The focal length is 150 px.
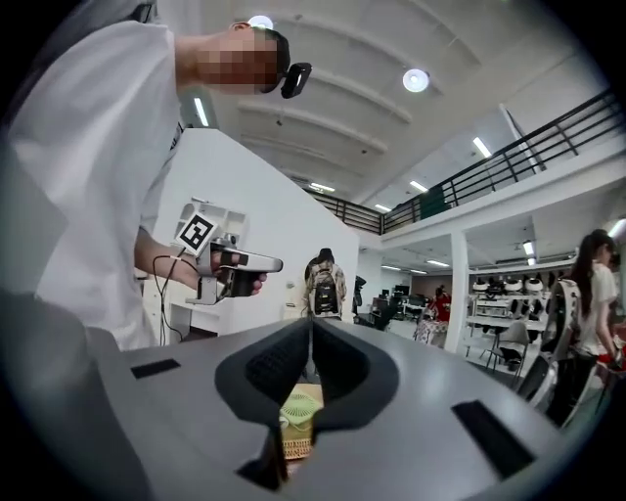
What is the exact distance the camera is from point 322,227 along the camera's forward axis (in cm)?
245.7

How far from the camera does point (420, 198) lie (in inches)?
133.29

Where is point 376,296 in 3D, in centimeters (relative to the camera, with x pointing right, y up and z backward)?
(253.4, -200.4, -559.9)

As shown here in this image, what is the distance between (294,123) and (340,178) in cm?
343.2

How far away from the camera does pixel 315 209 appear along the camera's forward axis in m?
2.480

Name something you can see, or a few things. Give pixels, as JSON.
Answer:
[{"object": "box", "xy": [295, 445]}]

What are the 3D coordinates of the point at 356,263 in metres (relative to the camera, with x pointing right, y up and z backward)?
(0.743, -0.293, -2.510)

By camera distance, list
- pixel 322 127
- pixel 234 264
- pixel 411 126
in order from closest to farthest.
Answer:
pixel 234 264 → pixel 411 126 → pixel 322 127

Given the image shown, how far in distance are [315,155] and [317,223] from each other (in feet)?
15.250

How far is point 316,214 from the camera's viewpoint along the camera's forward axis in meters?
2.468

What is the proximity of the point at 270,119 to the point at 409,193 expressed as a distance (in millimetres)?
6581

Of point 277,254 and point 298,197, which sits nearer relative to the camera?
point 277,254

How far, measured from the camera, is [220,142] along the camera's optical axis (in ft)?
7.366

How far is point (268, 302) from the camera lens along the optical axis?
2.039 meters

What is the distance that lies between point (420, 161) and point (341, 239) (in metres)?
3.700

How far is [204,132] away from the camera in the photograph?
218.6cm

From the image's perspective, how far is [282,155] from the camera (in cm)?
595.5

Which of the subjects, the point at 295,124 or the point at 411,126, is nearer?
the point at 411,126
